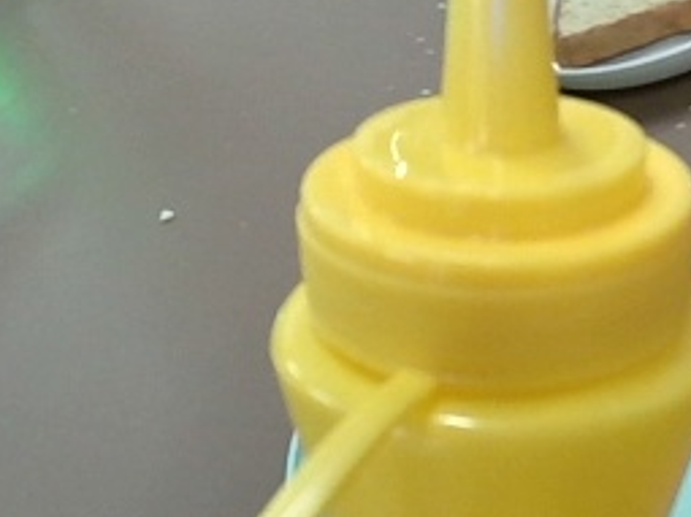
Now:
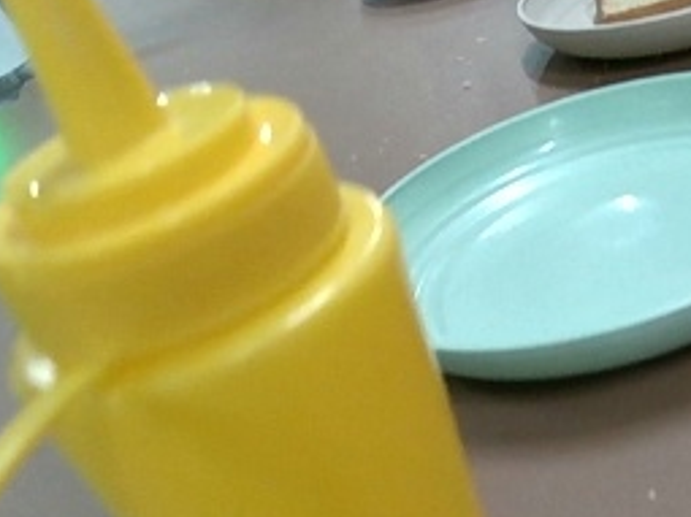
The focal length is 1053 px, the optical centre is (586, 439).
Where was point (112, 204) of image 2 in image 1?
moved
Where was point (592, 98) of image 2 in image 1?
hidden
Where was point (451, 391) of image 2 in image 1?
out of view
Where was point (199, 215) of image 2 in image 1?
moved
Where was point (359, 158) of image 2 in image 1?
hidden
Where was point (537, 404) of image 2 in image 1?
out of view
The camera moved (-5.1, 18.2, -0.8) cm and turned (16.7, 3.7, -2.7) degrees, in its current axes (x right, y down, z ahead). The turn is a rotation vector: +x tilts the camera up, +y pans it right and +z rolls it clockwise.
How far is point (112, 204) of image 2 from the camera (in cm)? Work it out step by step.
Same point in image 1: it moved, so can't triangulate
Depth by eye ≈ 9.9 cm
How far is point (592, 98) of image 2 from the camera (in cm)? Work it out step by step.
Same point in image 1: hidden, so can't triangulate
Depth by eye ≈ 45.4 cm
